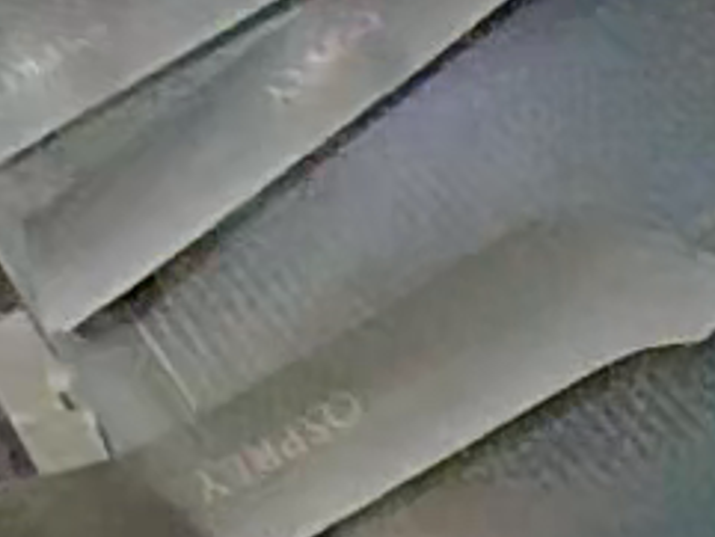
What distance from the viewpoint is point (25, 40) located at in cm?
108.5

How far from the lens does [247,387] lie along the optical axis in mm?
879

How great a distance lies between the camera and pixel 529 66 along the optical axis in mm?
1012

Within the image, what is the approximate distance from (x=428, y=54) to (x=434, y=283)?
0.552 ft

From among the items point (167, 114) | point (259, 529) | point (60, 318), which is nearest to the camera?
point (259, 529)

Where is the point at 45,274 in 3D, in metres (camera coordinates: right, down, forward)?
(-0.163, 0.003, 0.926)

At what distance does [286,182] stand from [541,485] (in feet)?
0.800

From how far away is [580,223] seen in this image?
933 millimetres

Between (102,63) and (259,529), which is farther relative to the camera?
(102,63)

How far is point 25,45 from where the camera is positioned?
108.0cm

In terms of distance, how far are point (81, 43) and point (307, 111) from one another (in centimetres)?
16.8

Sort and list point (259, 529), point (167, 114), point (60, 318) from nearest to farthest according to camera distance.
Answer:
point (259, 529), point (60, 318), point (167, 114)

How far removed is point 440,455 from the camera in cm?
85.3

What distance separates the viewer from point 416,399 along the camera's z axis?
0.874m

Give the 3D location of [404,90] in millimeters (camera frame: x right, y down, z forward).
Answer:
(28, -103, 1015)

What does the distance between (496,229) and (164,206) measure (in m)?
0.182

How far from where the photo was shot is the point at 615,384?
34.10 inches

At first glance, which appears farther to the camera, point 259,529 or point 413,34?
point 413,34

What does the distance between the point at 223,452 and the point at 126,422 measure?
50mm

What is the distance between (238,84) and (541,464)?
31.8cm

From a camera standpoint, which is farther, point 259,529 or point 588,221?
point 588,221

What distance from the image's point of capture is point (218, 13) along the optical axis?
3.583ft

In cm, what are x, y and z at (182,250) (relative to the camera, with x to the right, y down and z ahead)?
(-9.3, -1.0, 93.7)
